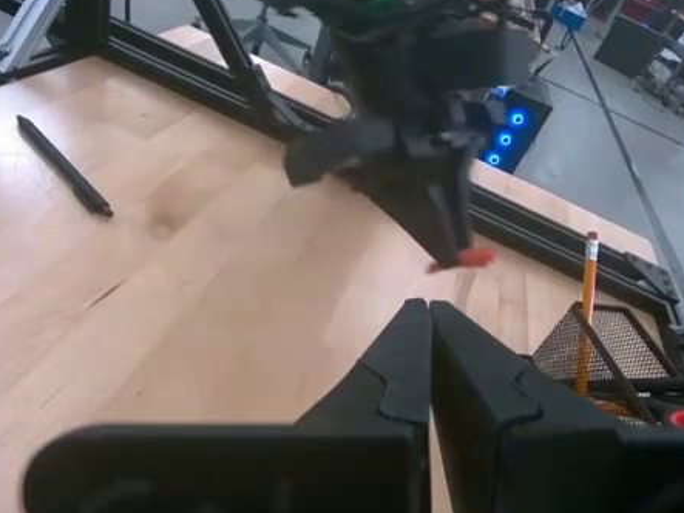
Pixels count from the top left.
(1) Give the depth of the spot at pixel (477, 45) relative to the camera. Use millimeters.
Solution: 274 mm, roughly.
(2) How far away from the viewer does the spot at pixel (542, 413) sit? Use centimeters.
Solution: The camera is 6.0 cm from the spot at pixel (542, 413).
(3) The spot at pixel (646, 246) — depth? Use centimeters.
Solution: Depth: 67.1 cm.
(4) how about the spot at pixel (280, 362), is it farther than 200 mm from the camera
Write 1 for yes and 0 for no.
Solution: 1
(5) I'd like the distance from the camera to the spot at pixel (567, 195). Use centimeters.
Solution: The depth is 288.9 cm.
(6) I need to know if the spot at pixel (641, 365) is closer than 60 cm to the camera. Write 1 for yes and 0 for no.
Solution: 1
